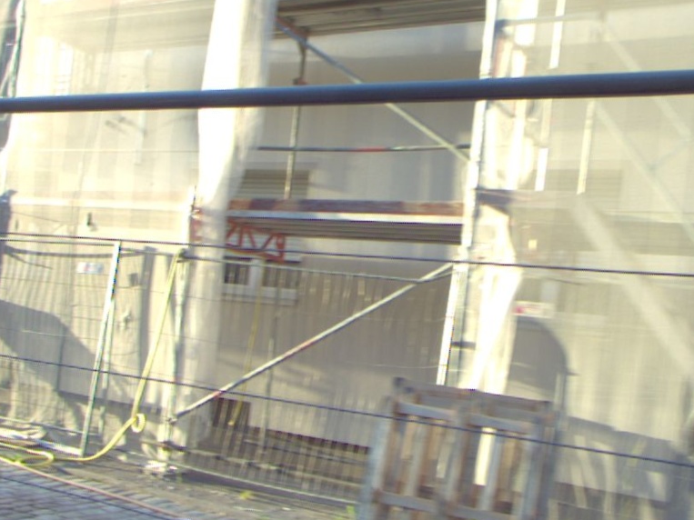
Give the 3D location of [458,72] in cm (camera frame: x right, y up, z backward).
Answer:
(18, 28, -148)

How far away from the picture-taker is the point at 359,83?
167cm

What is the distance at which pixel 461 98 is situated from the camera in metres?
1.46

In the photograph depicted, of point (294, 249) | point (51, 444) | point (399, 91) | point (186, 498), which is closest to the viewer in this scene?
point (399, 91)

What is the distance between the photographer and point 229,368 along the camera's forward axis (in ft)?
32.6

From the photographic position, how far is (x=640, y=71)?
141 centimetres

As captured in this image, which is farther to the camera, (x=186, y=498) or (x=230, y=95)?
(x=186, y=498)

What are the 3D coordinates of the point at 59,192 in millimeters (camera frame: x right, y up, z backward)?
(-3681, 816, -11616)

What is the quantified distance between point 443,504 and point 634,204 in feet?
12.8

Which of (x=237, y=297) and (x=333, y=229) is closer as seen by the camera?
(x=333, y=229)

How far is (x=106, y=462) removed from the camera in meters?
8.32

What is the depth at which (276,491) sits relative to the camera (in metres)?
7.06

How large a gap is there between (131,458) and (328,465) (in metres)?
2.11

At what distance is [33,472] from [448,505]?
14.1 ft

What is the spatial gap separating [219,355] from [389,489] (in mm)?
4807

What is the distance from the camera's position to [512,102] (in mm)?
1370

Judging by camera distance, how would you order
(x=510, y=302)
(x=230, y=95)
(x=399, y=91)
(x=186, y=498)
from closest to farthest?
(x=399, y=91), (x=230, y=95), (x=510, y=302), (x=186, y=498)

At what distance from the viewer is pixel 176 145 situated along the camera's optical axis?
1072 cm

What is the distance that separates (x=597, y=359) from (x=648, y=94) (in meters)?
6.93

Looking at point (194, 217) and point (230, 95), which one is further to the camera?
point (194, 217)

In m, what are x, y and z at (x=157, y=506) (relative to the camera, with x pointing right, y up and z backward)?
(-1.51, -1.89, -6.96)

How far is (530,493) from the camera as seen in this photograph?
4.99 meters

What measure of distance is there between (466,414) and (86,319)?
22.9 ft
